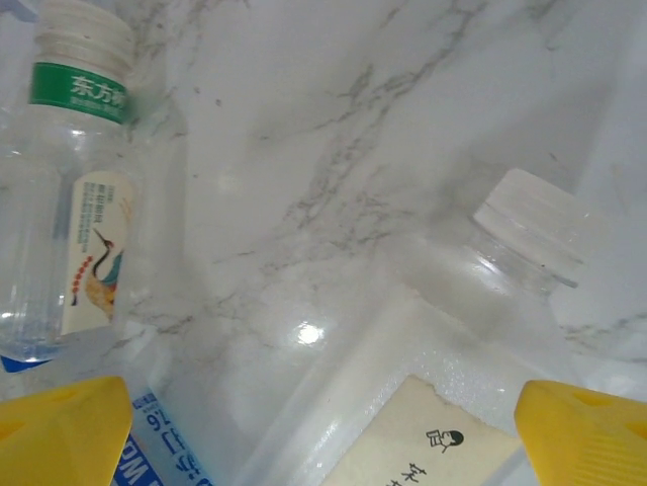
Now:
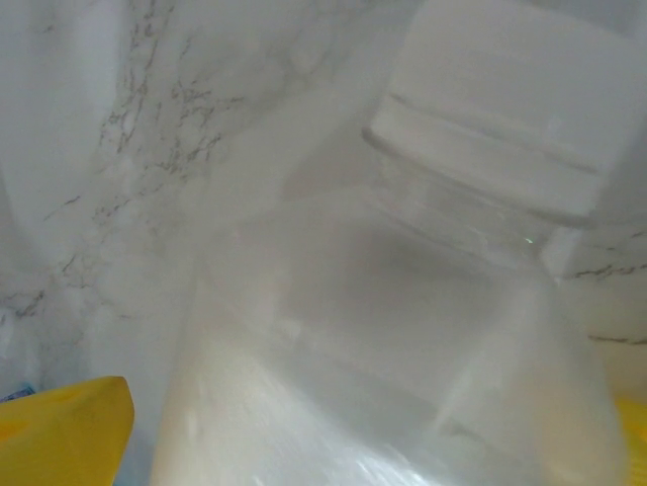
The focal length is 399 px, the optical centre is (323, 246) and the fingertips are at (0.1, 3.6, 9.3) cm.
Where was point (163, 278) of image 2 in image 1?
[312, 322]
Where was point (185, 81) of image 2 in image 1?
[369, 193]
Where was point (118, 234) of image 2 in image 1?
[281, 284]
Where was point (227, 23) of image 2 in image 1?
[412, 166]
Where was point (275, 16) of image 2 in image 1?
[449, 169]
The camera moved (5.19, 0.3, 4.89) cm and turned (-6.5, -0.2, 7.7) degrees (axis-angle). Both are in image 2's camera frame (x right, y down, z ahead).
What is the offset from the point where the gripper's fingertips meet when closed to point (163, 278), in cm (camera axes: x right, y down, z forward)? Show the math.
Same point in image 1: (312, 322)
Lens distortion: small
Corrected for the turn = (312, 322) rotated by (6.5, 0.2, -7.7) degrees = (321, 277)
Parallax in x = 321 - 163 = 158 px
Pixels from centre = 321 - 323 = -2 px
Depth = (focal length × move right - pixels from centre × move ahead) / parallax = (399 × 5.19 - (-2) × 4.89) / 158 = (2070.81 - (-9.78)) / 158 = 2080.59 / 158 = 13.2 cm
Right of the camera = (x - centre x) × depth / focal length = (163 - 323) × 13.2 / 399 = -5.3 cm
Down from the camera = (y - centre y) × depth / focal length = (278 - 246) × 13.2 / 399 = 1.1 cm
From the fingertips = (right, down, depth) - fingertips = (-5.3, 1.1, 13.2) - (0.1, 3.6, 9.3) = (-5.4, -2.5, 3.9) cm
Would the fingertips close on that exact spot? no
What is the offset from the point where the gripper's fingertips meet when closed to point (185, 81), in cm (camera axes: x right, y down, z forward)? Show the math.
Same point in image 1: (369, 193)
Lens distortion: small
Corrected for the turn = (369, 193) rotated by (6.5, 0.2, -7.7) degrees = (361, 140)
Parallax in x = 361 - 185 = 176 px
Pixels from centre = 361 - 323 = 38 px
Depth = (focal length × move right - pixels from centre × move ahead) / parallax = (399 × 5.19 - 38 × 4.89) / 176 = (2070.81 - 185.82) / 176 = 1884.99 / 176 = 10.7 cm
Right of the camera = (x - centre x) × depth / focal length = (185 - 323) × 10.7 / 399 = -3.7 cm
Down from the camera = (y - centre y) × depth / focal length = (81 - 246) × 10.7 / 399 = -4.4 cm
From the fingertips = (right, down, depth) - fingertips = (-3.7, -4.4, 10.7) - (0.1, 3.6, 9.3) = (-3.8, -8.0, 1.4) cm
Would the fingertips close on that exact spot? no
